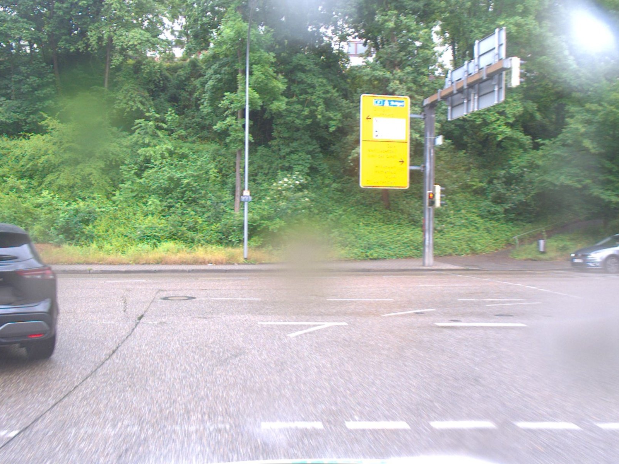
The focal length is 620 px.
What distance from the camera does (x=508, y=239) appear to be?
31.9 metres

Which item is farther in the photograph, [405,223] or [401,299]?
[405,223]

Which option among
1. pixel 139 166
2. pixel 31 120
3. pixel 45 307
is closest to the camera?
pixel 45 307

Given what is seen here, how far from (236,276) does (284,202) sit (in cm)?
893

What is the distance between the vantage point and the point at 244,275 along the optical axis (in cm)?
2056

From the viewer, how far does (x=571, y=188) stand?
30252mm

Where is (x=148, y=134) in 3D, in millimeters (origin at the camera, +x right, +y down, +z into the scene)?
(-8407, -4854, 32532)

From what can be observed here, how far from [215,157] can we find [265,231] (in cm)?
711

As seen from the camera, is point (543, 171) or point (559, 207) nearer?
point (543, 171)

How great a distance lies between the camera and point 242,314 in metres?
11.5

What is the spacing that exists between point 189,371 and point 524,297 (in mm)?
9776

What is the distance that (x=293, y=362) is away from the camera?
23.8 ft

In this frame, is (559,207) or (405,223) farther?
(559,207)

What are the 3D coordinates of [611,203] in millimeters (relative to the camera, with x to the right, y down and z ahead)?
(13525, -1234, 28021)

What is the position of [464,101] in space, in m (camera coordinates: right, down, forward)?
(5.70, -4.58, 22.90)

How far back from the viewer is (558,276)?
21.3 meters

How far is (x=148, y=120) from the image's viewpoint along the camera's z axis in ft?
121

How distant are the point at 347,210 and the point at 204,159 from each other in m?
7.79

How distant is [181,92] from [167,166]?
42.3 ft

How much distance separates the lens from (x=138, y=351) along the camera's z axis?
26.1 feet

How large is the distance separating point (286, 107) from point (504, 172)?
12306 mm

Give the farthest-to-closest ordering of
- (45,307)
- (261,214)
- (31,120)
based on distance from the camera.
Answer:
(31,120) > (261,214) > (45,307)

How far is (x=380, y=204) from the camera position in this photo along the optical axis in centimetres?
3217
